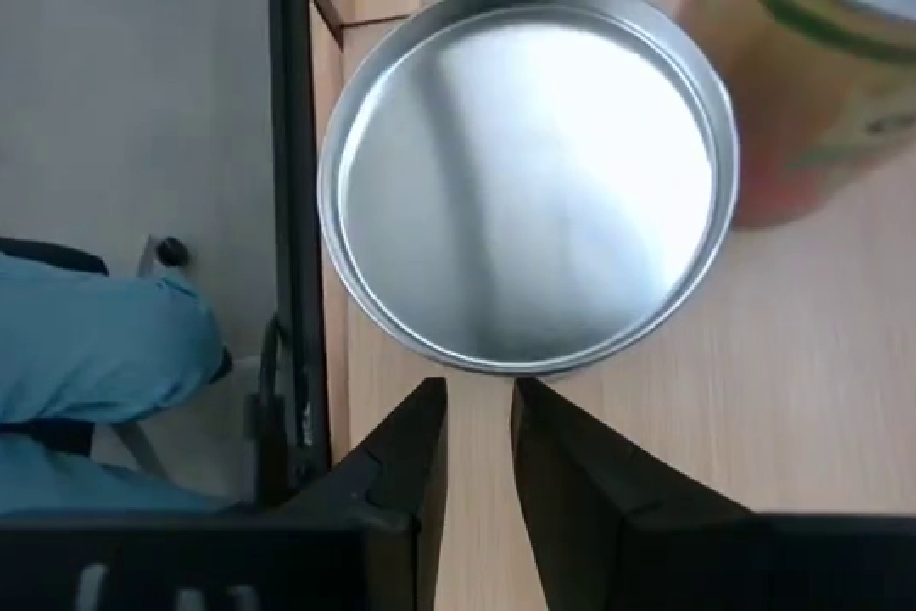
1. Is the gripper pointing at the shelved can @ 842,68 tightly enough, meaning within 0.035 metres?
no
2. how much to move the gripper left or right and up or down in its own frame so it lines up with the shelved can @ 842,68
Right: 6.0 centimetres, up: 6.1 centimetres.
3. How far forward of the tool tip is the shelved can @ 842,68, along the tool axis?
0.6 centimetres.
